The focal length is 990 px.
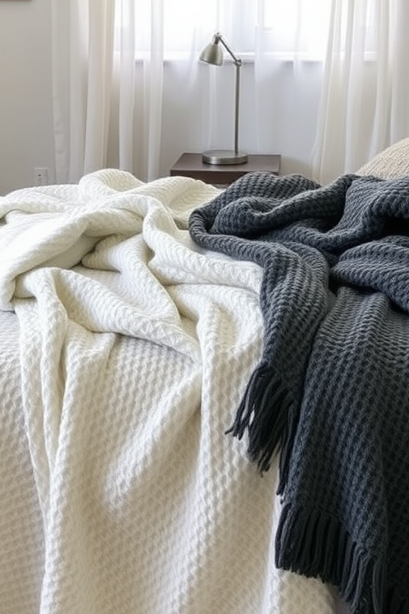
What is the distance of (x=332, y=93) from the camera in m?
3.99

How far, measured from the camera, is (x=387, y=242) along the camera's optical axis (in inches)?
76.9

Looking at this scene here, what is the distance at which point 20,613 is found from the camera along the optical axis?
1752 millimetres

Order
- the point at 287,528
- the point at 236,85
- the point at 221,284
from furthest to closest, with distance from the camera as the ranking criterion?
the point at 236,85, the point at 221,284, the point at 287,528

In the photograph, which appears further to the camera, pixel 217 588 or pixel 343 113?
pixel 343 113

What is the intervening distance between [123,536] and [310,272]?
580mm

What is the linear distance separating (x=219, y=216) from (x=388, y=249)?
17.4 inches

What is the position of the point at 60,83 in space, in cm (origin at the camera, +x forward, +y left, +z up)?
(413, 61, 94)

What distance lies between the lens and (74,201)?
2.48 meters

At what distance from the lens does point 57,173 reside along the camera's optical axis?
4.32 meters

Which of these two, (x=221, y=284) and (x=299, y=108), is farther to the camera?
(x=299, y=108)

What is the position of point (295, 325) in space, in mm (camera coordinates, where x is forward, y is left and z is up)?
(1627, -149, -29)

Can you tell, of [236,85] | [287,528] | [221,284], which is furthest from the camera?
[236,85]

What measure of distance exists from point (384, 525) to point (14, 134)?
3.23m

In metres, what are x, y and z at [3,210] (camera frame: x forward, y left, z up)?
(2.41, 0.49, 0.24)

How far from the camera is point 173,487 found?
1.67 meters

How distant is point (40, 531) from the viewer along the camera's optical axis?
1.71 metres

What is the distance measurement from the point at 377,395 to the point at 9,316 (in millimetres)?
762

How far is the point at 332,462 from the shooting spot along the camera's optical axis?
1.58 m

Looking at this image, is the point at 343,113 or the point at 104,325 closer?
the point at 104,325

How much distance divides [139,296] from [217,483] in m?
0.44

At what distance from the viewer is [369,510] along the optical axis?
1.52 m

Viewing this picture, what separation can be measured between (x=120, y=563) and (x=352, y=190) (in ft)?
3.22
